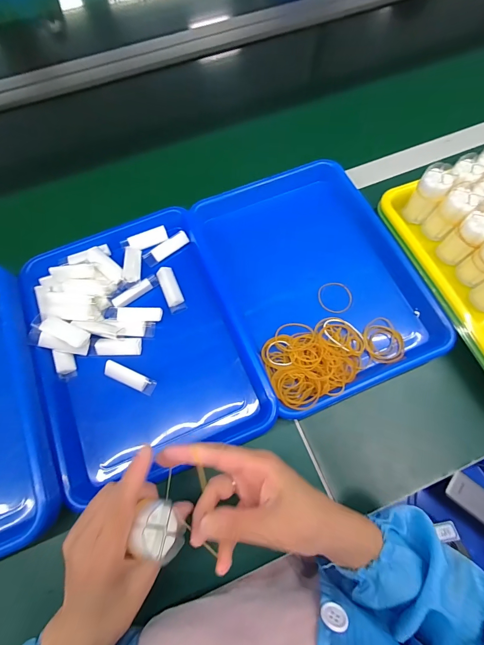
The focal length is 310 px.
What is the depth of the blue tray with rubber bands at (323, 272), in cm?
41.4
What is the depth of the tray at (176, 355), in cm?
39.9
